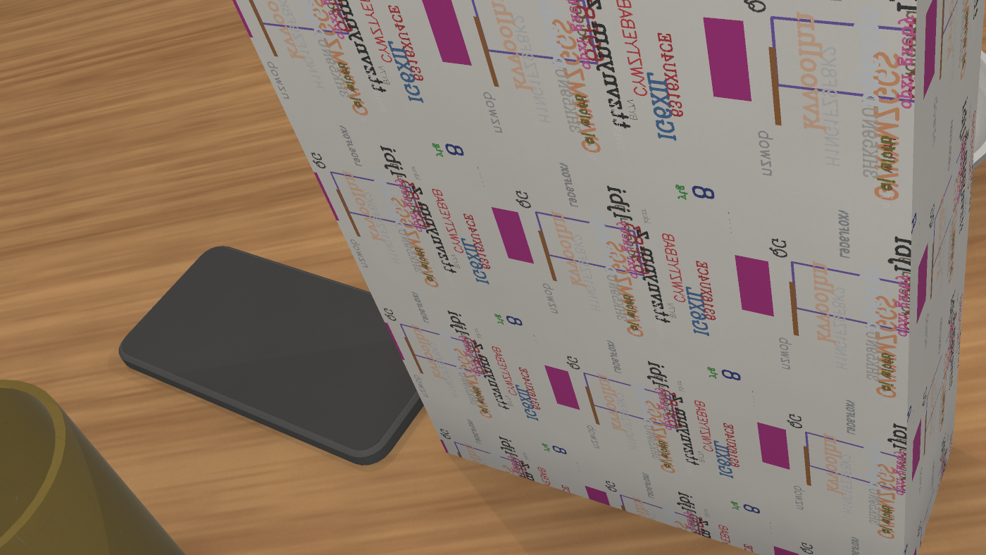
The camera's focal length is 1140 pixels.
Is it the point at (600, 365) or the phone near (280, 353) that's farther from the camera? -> phone near (280, 353)
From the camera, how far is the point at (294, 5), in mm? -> 262
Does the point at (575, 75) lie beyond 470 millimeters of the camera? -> No.
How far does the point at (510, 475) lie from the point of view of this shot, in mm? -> 392
